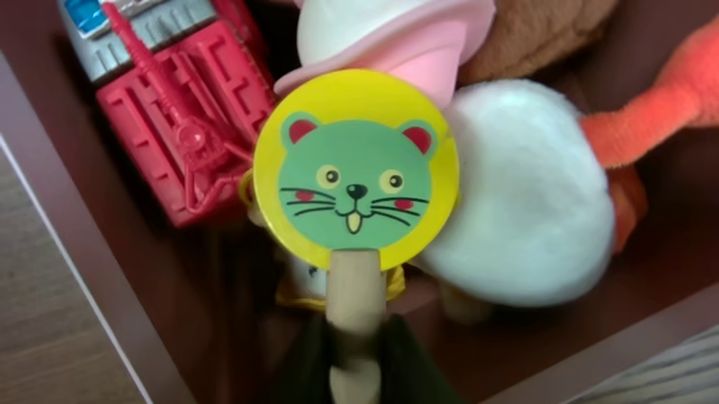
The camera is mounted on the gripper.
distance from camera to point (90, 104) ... 11.8 cm
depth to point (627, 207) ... 12.7 cm
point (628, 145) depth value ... 10.3 cm
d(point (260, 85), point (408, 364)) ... 8.5 cm
